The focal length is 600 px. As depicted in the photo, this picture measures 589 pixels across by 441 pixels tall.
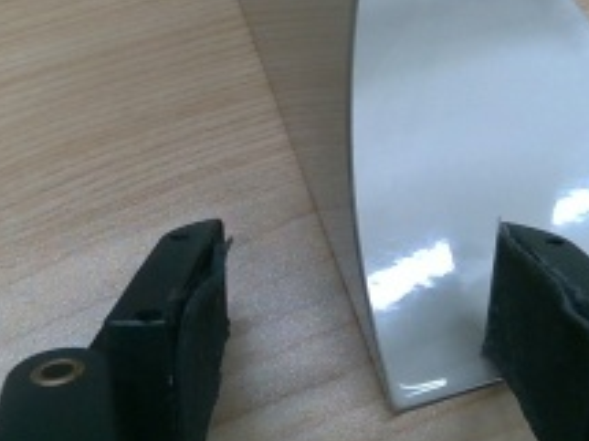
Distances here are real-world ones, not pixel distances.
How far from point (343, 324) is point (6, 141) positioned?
8.5 centimetres

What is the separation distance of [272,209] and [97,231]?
3.6cm

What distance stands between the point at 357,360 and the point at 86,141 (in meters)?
0.076

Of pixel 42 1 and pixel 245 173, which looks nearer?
pixel 245 173

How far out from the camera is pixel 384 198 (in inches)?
4.96

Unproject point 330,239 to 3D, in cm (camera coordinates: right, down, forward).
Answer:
(0.7, 0.4, 12.0)

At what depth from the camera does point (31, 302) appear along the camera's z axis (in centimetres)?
11.2

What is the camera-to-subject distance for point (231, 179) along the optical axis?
0.128 m

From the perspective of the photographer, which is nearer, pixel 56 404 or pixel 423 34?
pixel 56 404

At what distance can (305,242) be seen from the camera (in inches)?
4.73

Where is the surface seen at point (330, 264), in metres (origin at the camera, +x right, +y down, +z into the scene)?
(0.007, 0.009, 0.117)

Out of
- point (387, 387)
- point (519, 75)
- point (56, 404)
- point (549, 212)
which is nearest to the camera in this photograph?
point (56, 404)

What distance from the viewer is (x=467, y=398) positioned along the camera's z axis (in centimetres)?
10.3

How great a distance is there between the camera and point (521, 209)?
0.409 ft

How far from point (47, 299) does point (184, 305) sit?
5.1 cm

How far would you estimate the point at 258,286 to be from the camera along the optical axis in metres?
0.115

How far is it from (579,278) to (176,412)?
0.171ft

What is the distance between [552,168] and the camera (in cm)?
13.1

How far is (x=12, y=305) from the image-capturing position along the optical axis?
4.39 inches

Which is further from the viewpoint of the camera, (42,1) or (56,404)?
(42,1)

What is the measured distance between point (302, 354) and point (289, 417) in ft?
0.038

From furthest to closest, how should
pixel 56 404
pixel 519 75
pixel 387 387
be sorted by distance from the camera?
pixel 519 75 > pixel 387 387 > pixel 56 404

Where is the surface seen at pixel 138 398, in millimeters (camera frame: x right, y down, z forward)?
(-18, 21, 69)
